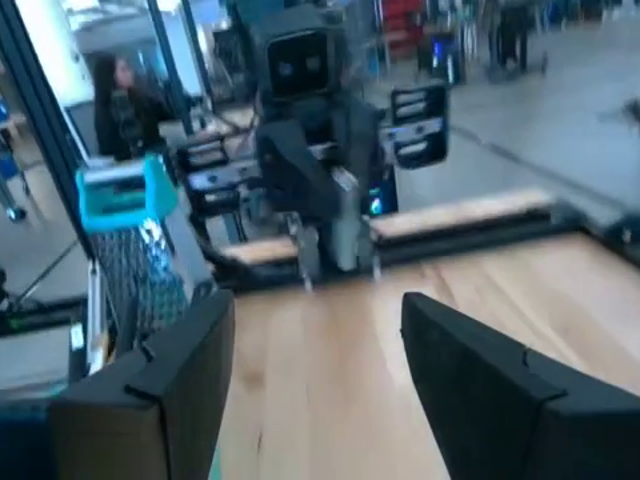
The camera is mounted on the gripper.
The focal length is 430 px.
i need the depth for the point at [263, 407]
That's 47.0 cm.
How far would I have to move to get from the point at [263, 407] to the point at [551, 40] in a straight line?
Somewhere around 645.1 cm.
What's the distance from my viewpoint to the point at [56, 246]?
Somewhere near 364.4 cm.
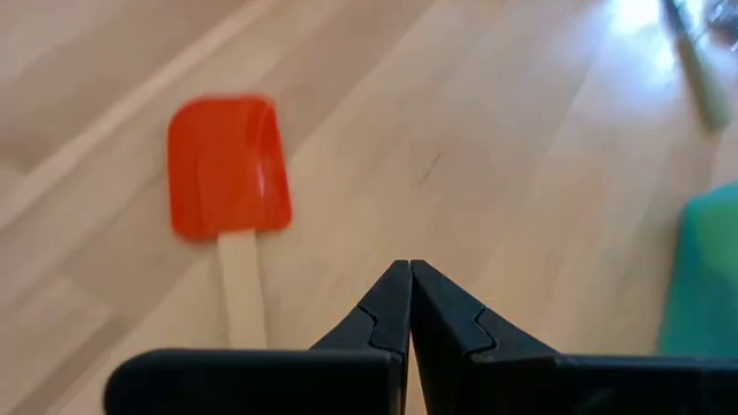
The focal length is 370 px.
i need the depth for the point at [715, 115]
That's 36.4 cm.
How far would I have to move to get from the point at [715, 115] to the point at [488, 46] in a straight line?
Somewhere around 25.1 cm.
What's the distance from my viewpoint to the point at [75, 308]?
Somewhere near 18.1 cm.
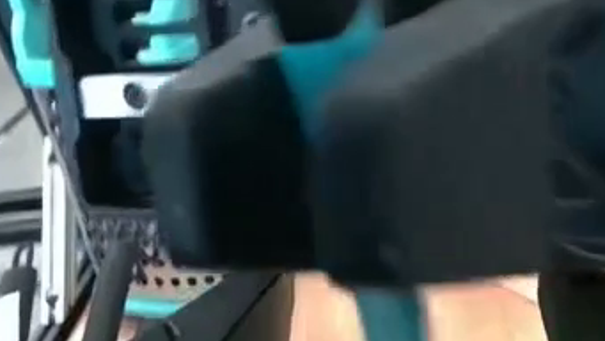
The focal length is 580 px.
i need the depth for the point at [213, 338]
That's 7.1 cm.
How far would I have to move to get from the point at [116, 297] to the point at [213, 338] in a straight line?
Somewhere around 29.0 cm.
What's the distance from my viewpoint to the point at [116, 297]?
Somewhere near 34.0 cm.
